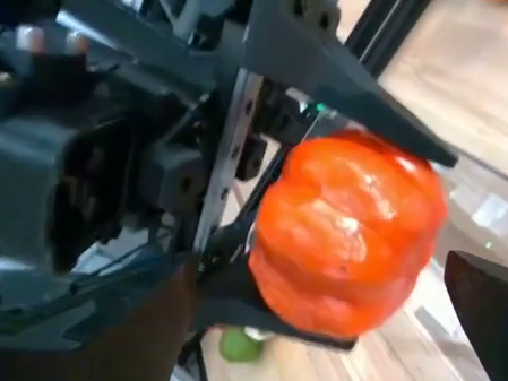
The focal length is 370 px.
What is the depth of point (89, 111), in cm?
10.7
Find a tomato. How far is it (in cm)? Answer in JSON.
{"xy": [350, 216], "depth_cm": 11.3}
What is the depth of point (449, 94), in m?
0.331
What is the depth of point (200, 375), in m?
0.529
